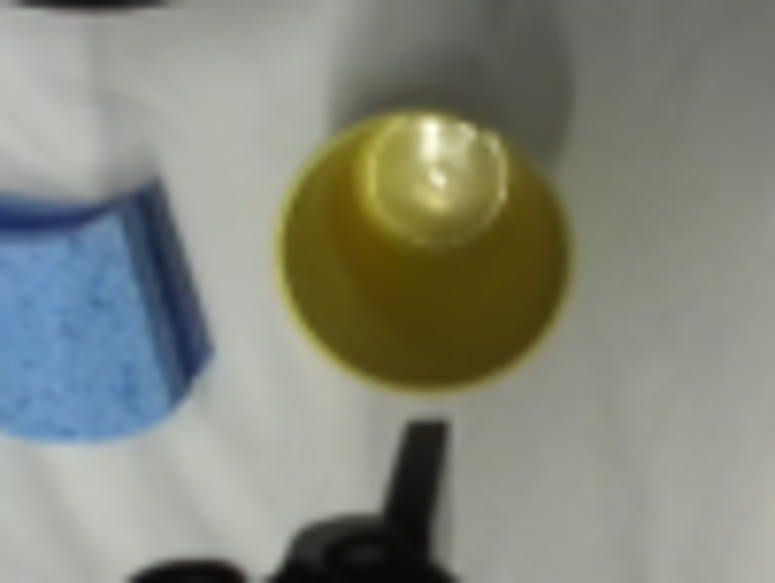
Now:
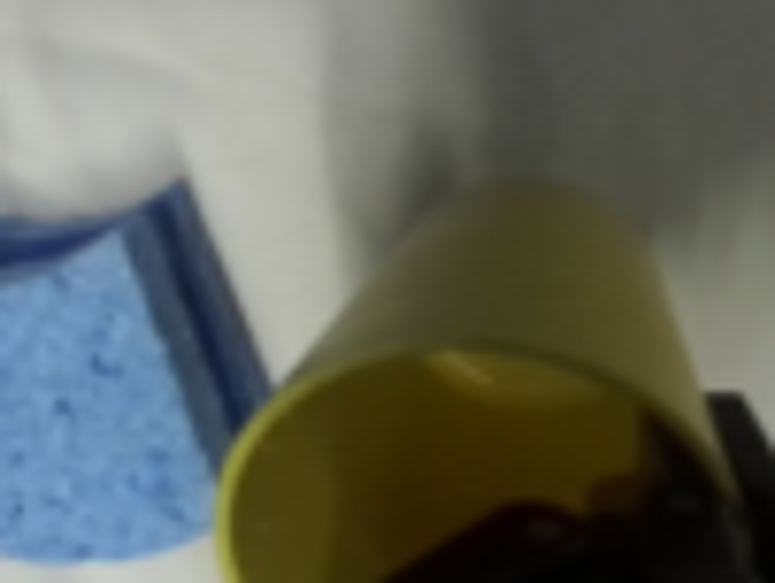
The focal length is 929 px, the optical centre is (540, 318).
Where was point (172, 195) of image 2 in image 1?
[150, 190]
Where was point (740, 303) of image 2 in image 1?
hidden
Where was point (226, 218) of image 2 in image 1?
[187, 212]
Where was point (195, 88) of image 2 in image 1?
[174, 122]
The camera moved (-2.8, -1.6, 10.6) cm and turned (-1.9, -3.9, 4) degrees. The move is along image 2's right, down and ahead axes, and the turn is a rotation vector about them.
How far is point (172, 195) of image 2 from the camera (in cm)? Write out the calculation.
Same point in image 1: (150, 190)
Lens distortion: small
Corrected for the turn = (150, 190) rotated by (1.9, 3.9, -4) degrees = (212, 187)
Disparity in x = 212 - 172 = 40 px
Pixels from centre = 212 - 540 = -328 px
Depth = (focal length * move right - pixels from centre * move ahead) / disparity = (929 * (-2.8) - (-328) * 10.6) / 40 = (-2601.2 - (-3476.8)) / 40 = 875.6 / 40 = 21.9 cm
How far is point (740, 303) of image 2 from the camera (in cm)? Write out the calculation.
Same point in image 1: hidden, so can't triangulate
Depth by eye ~ 22.9 cm
